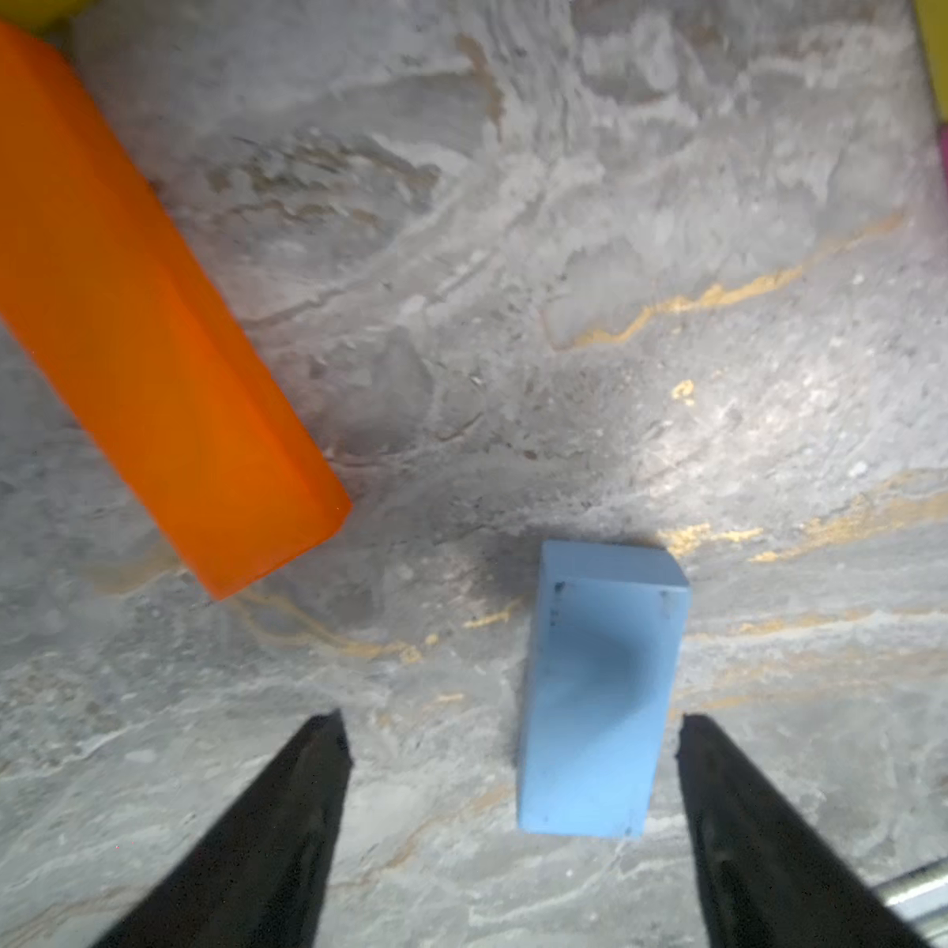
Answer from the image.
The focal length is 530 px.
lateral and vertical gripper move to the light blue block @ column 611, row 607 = right: 18 millimetres, then up: 19 millimetres
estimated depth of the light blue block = 99 millimetres
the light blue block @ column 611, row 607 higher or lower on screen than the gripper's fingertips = higher
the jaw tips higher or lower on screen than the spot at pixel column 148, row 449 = lower
